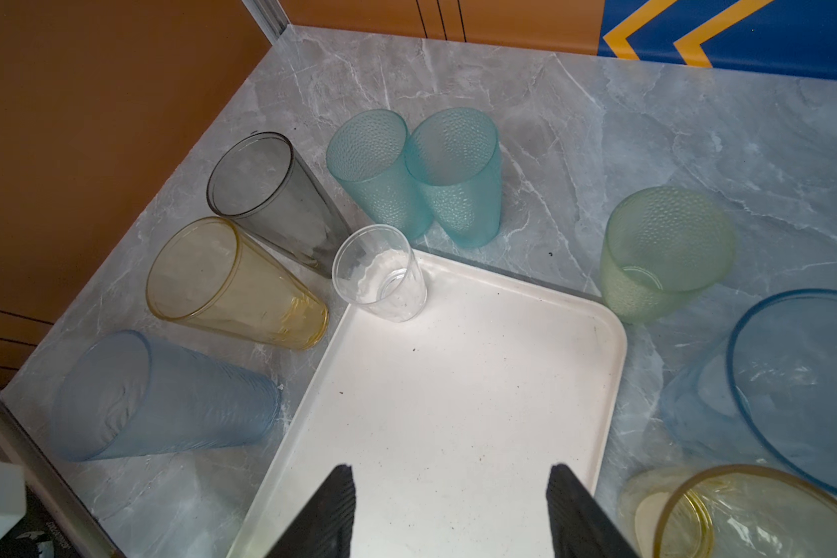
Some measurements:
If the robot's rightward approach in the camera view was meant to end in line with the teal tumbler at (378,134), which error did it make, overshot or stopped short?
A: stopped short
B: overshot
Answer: B: overshot
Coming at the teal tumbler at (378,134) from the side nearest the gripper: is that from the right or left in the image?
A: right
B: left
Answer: A: right
